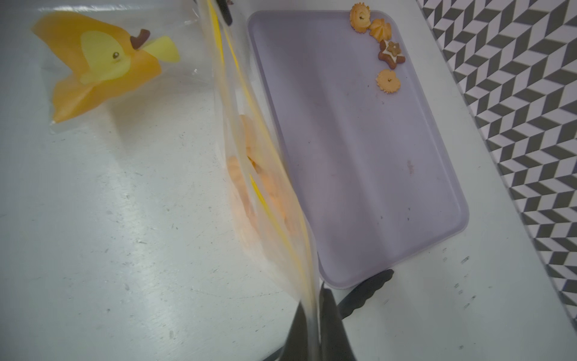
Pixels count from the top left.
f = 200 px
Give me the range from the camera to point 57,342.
about 7.4 in
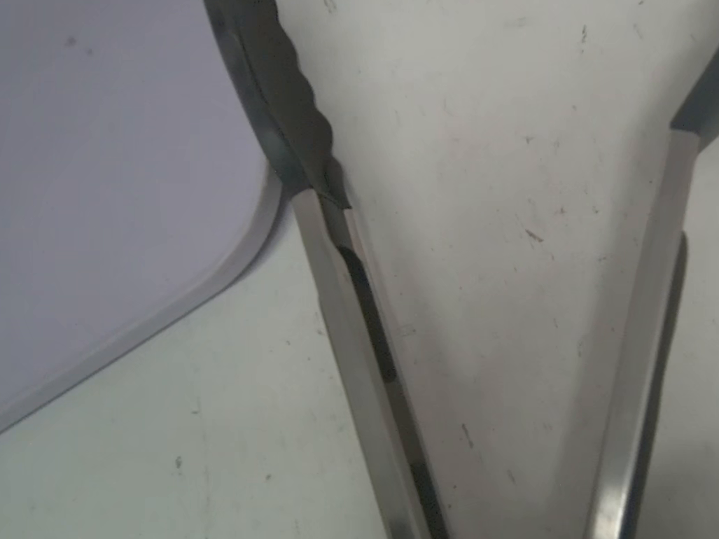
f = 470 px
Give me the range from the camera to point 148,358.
about 6.4 in
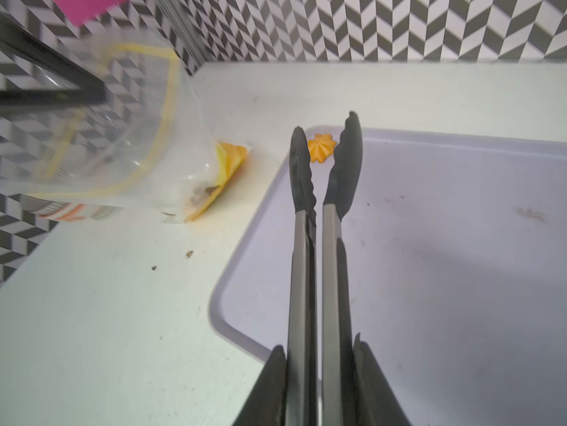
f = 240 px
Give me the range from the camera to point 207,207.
about 13.4 in
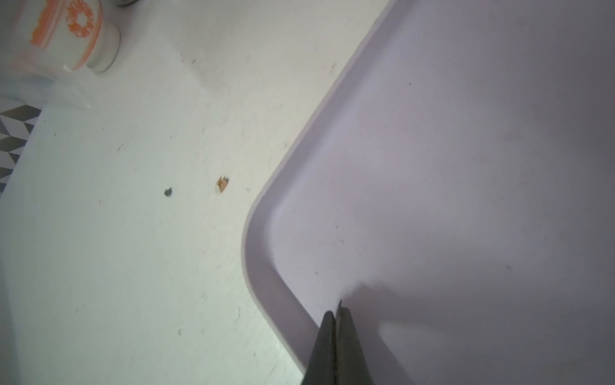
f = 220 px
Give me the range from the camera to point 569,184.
about 3.0 in
